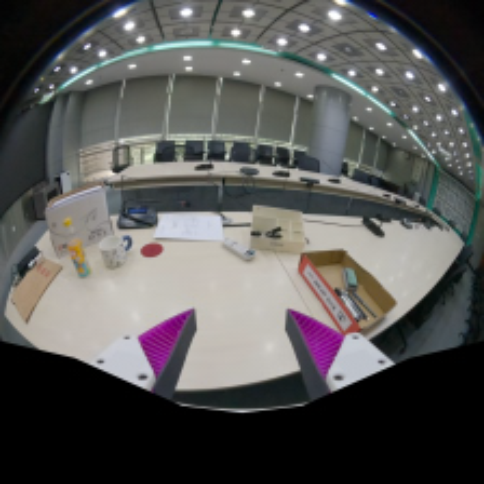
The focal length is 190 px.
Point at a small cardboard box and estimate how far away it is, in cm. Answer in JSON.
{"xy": [264, 219], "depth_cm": 78.4}
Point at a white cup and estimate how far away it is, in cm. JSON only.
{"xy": [115, 249], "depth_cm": 51.7}
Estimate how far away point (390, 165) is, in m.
7.373
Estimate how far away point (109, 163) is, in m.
3.845
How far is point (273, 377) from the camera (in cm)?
32.3
